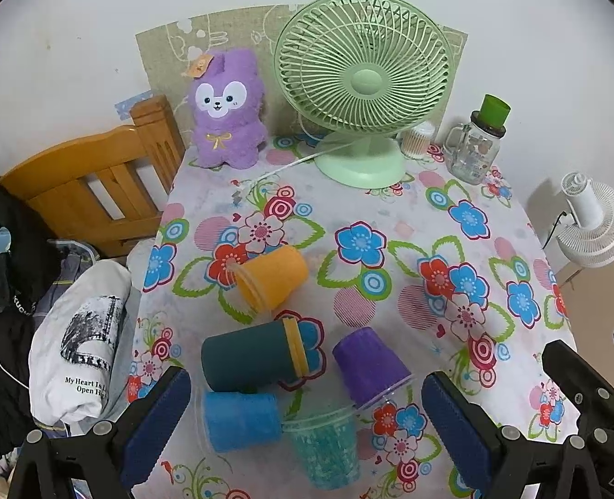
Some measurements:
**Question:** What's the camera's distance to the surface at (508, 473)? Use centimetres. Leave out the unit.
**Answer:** 4.0

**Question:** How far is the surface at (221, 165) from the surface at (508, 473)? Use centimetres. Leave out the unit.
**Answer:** 57.5

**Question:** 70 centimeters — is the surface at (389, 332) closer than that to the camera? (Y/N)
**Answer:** Y

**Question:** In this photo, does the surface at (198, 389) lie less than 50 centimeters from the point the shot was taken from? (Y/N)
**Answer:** Y

